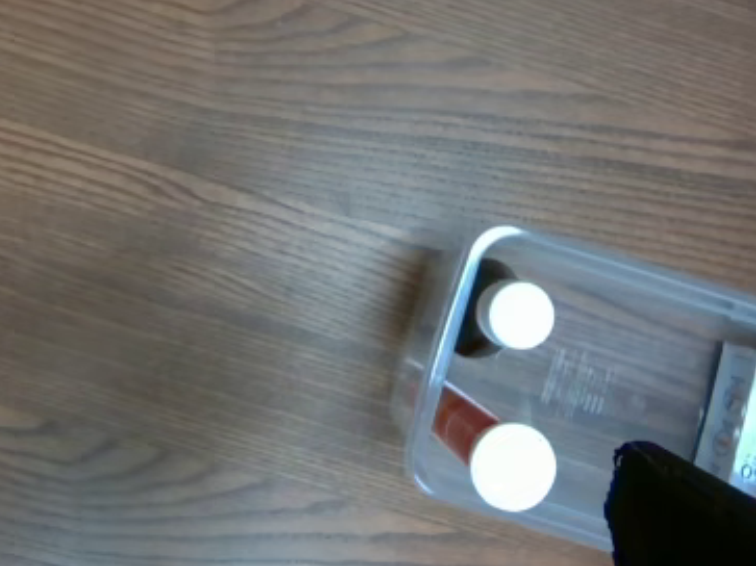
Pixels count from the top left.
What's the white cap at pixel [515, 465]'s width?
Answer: 0.033 m
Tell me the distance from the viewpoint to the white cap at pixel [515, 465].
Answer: 0.265 m
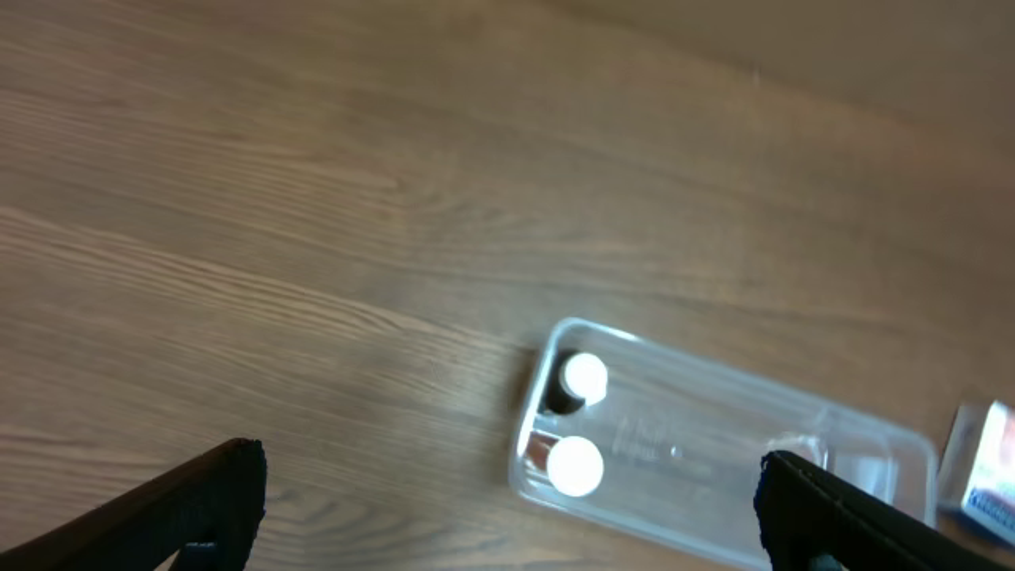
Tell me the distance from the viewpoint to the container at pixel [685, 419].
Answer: 0.473 m
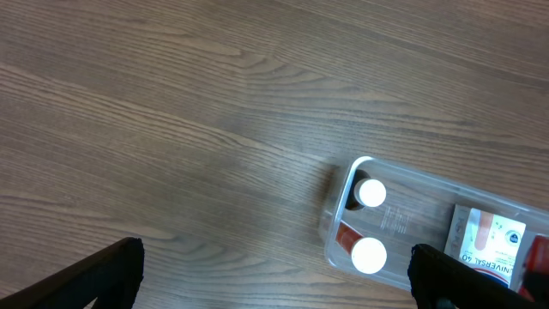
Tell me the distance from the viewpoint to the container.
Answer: 0.414 m
